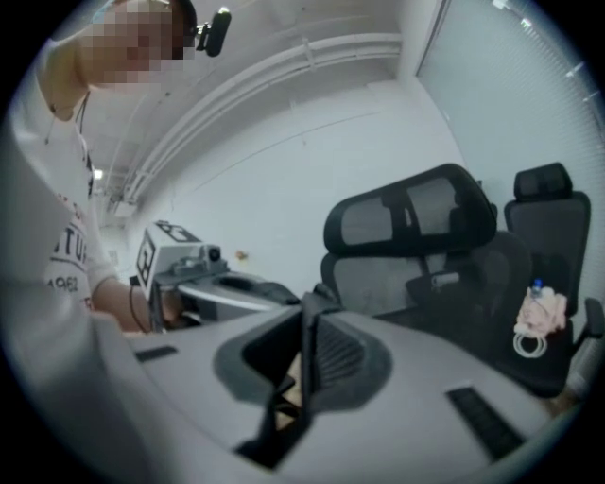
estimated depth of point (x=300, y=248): 1.42 meters
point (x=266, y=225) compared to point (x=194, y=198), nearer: point (x=266, y=225)
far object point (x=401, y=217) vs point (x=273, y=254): point (x=273, y=254)
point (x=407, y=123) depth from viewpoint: 1.02 meters
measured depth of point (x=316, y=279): 1.40 meters
